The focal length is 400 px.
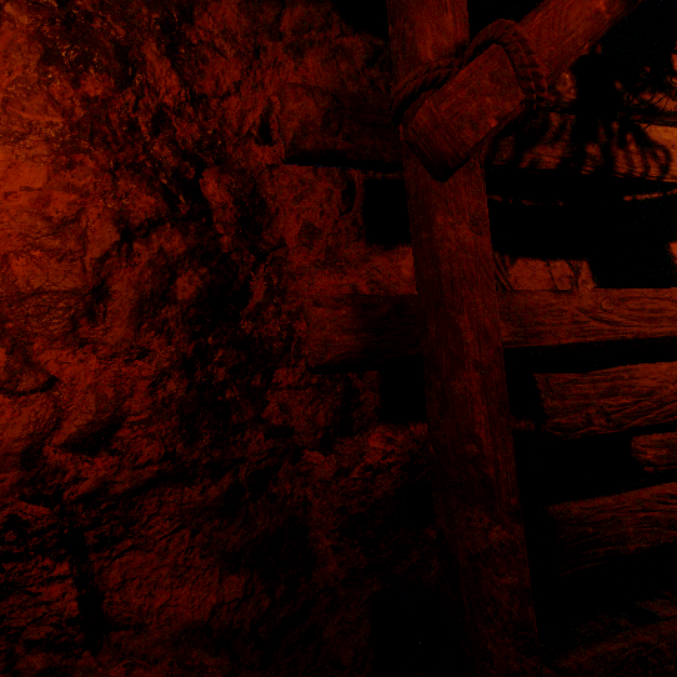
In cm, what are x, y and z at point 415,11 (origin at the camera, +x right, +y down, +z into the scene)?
(23, -100, 129)

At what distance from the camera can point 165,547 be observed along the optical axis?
1.44 metres

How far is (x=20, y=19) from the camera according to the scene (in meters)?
1.55

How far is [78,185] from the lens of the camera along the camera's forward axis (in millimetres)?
1491

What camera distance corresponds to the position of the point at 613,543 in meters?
1.50

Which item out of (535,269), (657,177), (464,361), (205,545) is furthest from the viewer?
(535,269)

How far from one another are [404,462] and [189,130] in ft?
5.40

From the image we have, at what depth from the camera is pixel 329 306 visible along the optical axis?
129 cm

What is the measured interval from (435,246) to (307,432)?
88 cm

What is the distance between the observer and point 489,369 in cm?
120

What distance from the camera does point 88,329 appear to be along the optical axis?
4.66ft

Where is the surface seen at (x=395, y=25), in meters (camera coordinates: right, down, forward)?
(0.19, -1.05, 1.41)

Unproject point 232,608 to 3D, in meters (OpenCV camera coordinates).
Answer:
(-0.40, 1.04, 1.47)

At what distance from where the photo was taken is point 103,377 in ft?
4.64

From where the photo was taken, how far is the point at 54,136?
1.51m

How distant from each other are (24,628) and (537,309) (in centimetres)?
218

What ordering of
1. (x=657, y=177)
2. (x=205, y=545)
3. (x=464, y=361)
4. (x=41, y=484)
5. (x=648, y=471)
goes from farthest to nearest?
(x=657, y=177) > (x=648, y=471) > (x=205, y=545) > (x=41, y=484) > (x=464, y=361)

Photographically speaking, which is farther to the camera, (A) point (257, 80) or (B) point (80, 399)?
(A) point (257, 80)

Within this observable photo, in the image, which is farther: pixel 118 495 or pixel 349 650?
pixel 349 650

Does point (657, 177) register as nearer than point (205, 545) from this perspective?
No

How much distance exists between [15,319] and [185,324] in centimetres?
55

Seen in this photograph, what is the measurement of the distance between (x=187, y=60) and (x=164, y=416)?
4.78 feet

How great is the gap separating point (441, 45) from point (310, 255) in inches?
32.8
